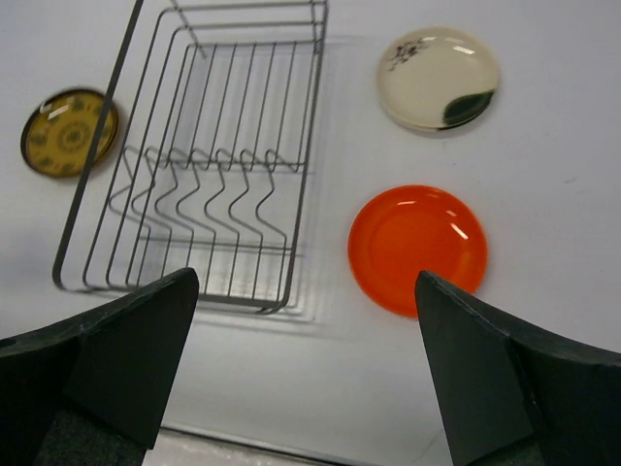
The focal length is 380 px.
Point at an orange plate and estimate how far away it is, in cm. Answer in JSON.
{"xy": [414, 228], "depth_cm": 44.0}
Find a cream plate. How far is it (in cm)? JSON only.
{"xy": [439, 77], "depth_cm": 49.3}
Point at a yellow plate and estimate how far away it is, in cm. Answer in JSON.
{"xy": [56, 136], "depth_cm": 57.2}
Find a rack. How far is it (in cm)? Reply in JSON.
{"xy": [201, 193], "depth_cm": 50.6}
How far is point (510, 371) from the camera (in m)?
0.075
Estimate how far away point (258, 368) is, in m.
0.432
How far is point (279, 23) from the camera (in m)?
0.567
